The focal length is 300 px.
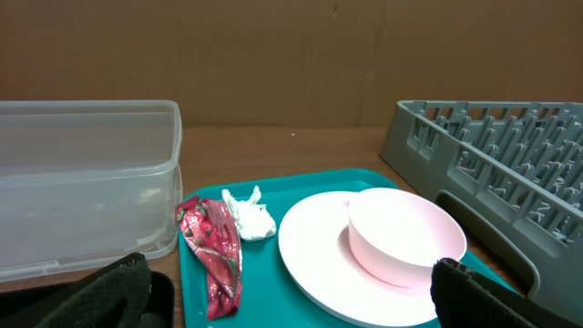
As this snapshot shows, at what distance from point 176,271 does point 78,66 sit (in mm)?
431

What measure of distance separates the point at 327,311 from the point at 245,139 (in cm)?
37.4

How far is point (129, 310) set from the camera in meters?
0.084

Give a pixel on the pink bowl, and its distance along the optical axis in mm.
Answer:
(406, 239), 357 mm

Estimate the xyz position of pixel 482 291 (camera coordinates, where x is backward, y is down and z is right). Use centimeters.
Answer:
(-7.2, 3.1, 4.6)

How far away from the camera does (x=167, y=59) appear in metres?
0.527

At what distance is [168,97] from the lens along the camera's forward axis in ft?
1.841

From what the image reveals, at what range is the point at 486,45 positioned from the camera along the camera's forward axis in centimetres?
64.1

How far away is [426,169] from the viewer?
1.473 ft

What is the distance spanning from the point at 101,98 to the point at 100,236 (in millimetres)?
365

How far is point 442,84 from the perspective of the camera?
668 mm

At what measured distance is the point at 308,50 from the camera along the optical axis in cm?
56.8

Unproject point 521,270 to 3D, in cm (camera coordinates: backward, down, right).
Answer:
(-31.9, 11.5, 25.0)

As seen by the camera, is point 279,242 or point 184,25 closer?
point 279,242

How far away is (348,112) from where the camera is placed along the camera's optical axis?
655mm

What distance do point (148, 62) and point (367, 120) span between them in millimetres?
462

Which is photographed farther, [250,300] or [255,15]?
[255,15]

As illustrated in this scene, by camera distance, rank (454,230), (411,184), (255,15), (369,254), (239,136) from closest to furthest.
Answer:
(369,254)
(454,230)
(411,184)
(255,15)
(239,136)
